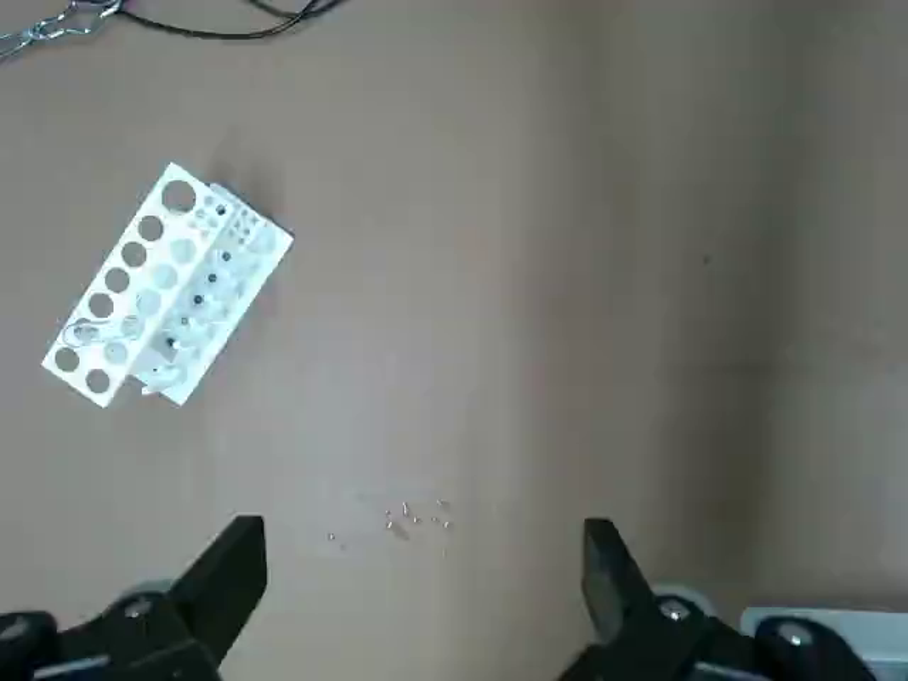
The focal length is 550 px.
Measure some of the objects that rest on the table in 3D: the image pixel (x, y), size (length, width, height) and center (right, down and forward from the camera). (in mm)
- white perforated rack: [193, 257], [225, 101, 97], [-268, -45, 533] mm

